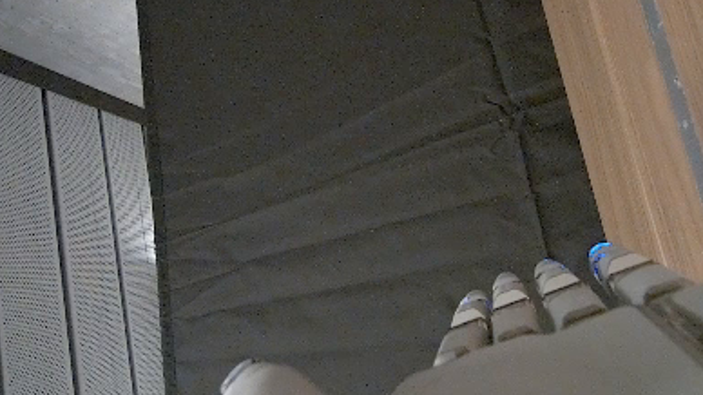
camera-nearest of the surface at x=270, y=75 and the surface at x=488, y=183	The surface at x=488, y=183.
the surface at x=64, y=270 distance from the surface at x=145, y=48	84 cm.
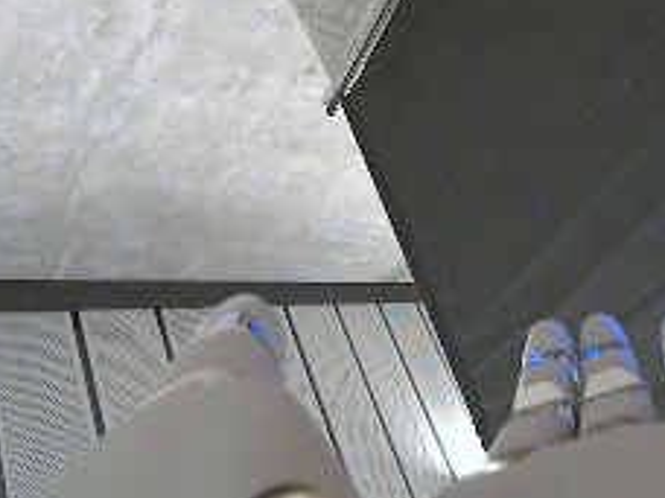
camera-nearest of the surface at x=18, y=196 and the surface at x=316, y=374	The surface at x=18, y=196.
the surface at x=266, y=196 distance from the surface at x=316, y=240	28 cm.
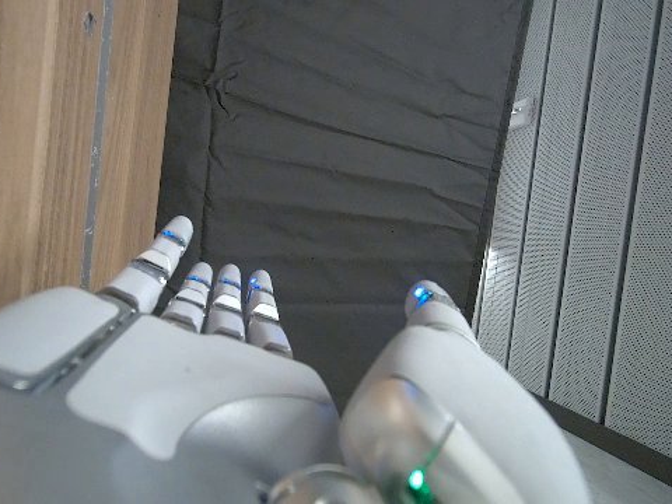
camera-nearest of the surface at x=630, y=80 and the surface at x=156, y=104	The surface at x=156, y=104.
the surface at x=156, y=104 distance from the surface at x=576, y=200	163 cm.
